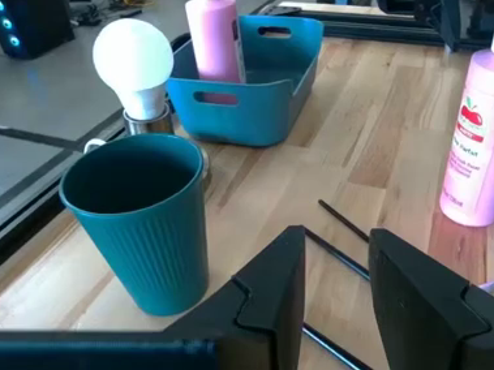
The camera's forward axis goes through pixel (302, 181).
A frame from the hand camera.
1. Please state where the dark teal cup is relative to the camera as three numbers (x, y, z) in cm, using axes x right, y down, z forward.
(-11.5, 0.4, 28.7)
2. Relative to the camera, what is the 3D location of the white light bulb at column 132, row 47? Give three values in cm along the axes x right, y down, z forward.
(-12.4, -9.8, 30.8)
